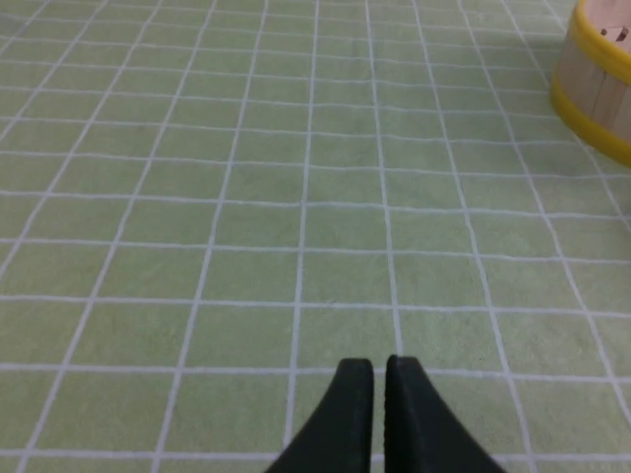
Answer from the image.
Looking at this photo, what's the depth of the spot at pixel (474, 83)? 47.7 cm
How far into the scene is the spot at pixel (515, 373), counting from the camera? 26.3 cm
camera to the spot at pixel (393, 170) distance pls 38.0 cm
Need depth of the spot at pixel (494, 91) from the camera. 46.9 cm
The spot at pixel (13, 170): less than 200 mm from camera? no
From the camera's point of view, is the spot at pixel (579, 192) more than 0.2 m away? yes
